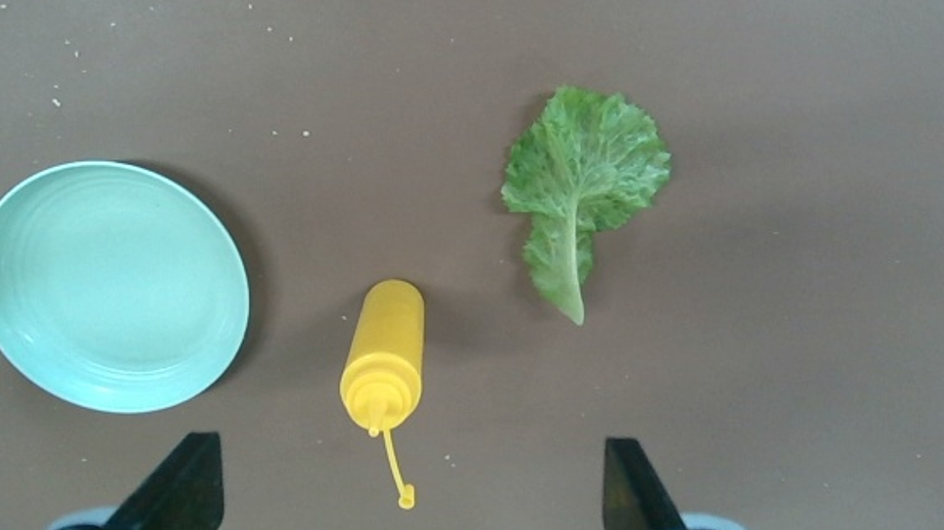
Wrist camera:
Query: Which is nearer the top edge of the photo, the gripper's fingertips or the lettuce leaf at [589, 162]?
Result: the lettuce leaf at [589, 162]
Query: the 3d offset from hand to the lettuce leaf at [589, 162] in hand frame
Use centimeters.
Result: right by 10.7 centimeters, then up by 6.2 centimeters, then forward by 31.9 centimeters
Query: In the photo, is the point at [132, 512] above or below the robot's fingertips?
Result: below
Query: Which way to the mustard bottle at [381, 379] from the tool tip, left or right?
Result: left
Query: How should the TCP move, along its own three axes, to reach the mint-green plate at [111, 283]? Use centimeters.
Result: left by 25.5 centimeters, then down by 3.1 centimeters, then forward by 33.3 centimeters
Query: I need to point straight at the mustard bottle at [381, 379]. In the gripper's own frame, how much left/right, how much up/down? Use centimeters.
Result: left by 3.3 centimeters, then down by 5.5 centimeters
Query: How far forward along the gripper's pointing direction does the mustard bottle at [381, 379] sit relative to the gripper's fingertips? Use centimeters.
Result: 19.6 centimeters
